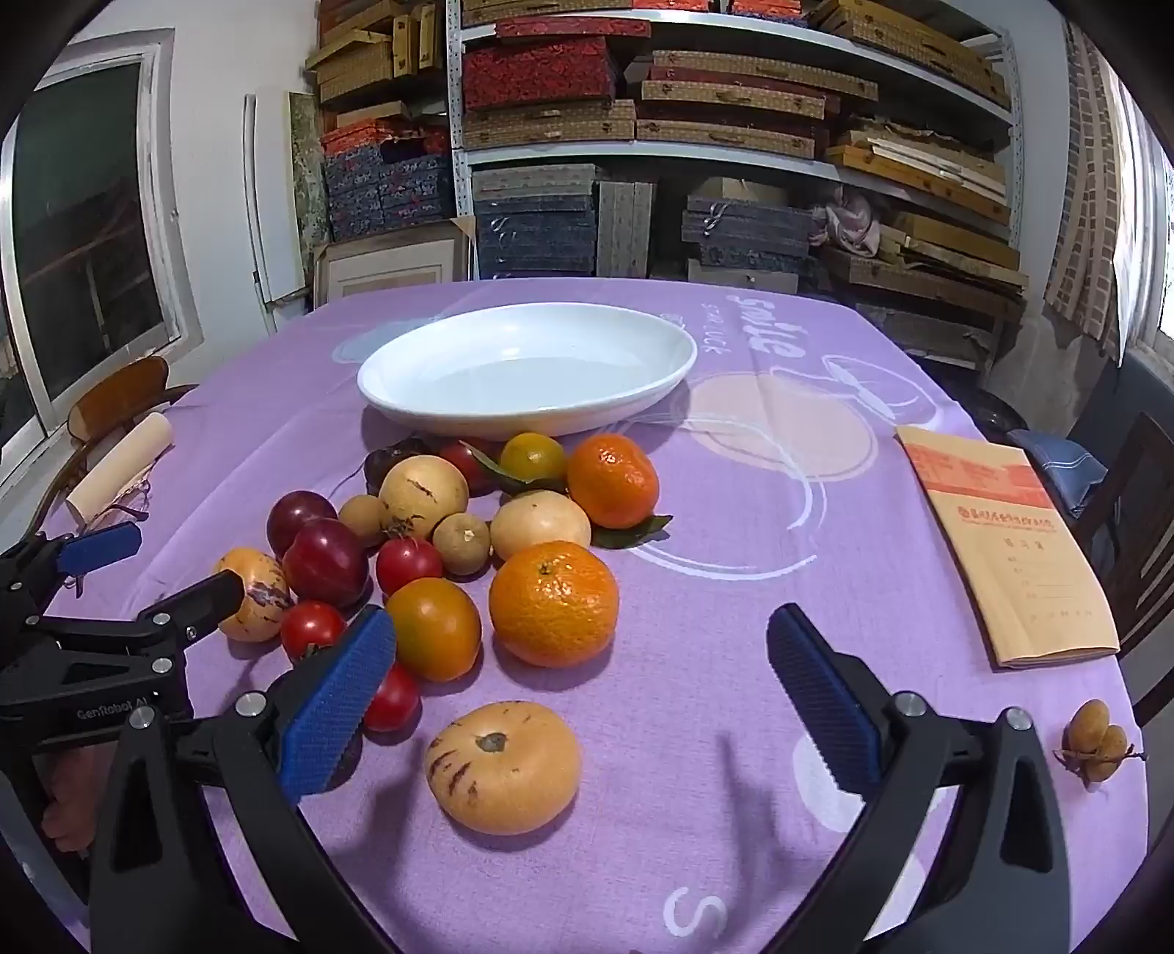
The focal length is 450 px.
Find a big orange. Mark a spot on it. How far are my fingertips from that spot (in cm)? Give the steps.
Where the fingertips would meet: at (583, 606), depth ≈ 12.9 cm
Big orange: at (552, 597), depth ≈ 14.7 cm
Ahead = object depth - fingertip depth = 14.7 - 12.9 = 1.8 cm
Right of the fingertips ≈ -1.0 cm
Down from the fingertips ≈ 0.2 cm
Total distance = √(ahead² + right² + down²) = √(1.8² + (-1.0)² + 0.2²) = 2.1 cm
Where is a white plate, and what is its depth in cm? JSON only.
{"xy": [552, 369], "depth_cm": 36.7}
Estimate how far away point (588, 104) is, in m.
0.962
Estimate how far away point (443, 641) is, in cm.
14.5
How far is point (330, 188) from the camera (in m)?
1.266
